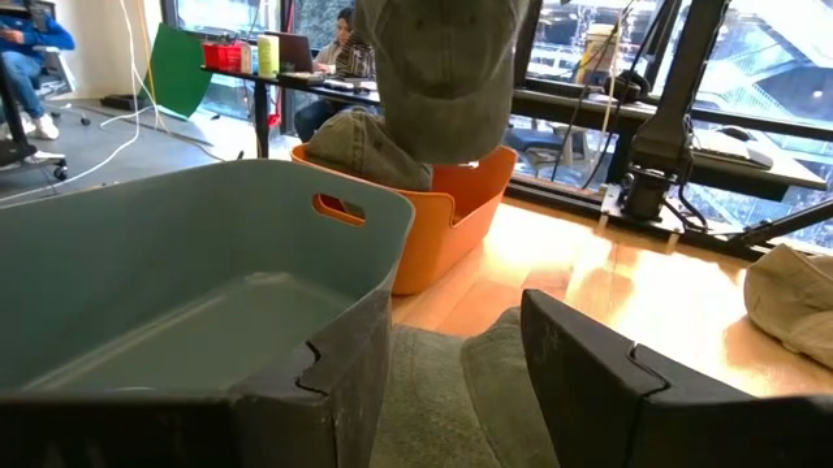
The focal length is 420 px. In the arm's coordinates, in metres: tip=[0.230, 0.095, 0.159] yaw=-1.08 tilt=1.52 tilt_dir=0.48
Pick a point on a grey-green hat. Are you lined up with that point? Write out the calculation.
Grey-green hat: pixel (448, 389)
Where the gripper would land, going straight down: below the picture
Error right in the picture ≈ 0.022 m
Error up in the picture ≈ 0.095 m
Picture right, in the arm's axes = (cos(yaw), sin(yaw)) = (cos(-1.08), sin(-1.08)) = (0.471, -0.882)
Picture up, in the arm's axes = (-sin(yaw), cos(yaw)) = (0.882, 0.471)
Move = error right · picture right + error up · picture up = 0.022 · (0.471, -0.882) + 0.095 · (0.882, 0.471) = (0.094, 0.025) m
Goal = tip + move = (0.230, 0.095) + (0.094, 0.025) = (0.324, 0.120) m
Distance to move = √(0.094² + 0.025²) = 0.097 m
Lined up (within 0.02 m)? 0.097 ≥ 0.02, so no
